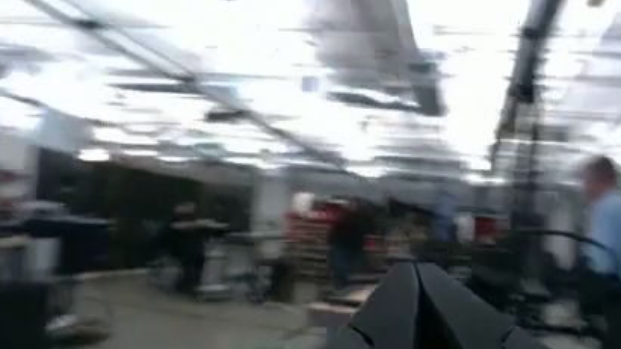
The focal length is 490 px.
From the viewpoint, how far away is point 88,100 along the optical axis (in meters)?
5.535

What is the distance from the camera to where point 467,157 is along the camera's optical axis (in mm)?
5048

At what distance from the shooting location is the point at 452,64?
417.7cm

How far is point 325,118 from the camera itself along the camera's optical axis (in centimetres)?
533.9

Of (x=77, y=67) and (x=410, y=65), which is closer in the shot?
(x=410, y=65)

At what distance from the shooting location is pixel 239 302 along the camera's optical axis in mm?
5292

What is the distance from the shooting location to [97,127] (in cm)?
560.4

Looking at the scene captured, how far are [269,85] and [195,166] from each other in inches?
48.53

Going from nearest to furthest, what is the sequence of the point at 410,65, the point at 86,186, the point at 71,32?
1. the point at 410,65
2. the point at 71,32
3. the point at 86,186

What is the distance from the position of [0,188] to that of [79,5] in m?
1.719

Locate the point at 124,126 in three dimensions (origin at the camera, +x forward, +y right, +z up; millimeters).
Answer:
(5617, -1965, 507)

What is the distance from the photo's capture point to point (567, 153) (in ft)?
12.960

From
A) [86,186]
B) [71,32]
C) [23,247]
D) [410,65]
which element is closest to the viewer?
[23,247]

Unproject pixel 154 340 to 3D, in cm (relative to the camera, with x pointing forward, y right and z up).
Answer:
(410.4, -125.0, -135.9)

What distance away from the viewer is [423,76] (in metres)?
4.461

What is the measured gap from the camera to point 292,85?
5295 mm

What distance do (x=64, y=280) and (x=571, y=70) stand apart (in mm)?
4724

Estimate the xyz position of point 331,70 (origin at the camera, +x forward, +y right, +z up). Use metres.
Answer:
(4.762, 0.220, 0.990)

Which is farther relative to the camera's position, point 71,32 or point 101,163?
point 101,163

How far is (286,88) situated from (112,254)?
2.552 metres

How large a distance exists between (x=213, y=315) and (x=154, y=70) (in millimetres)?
2626

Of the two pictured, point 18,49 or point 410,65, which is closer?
point 410,65

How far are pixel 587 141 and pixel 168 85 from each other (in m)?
4.235
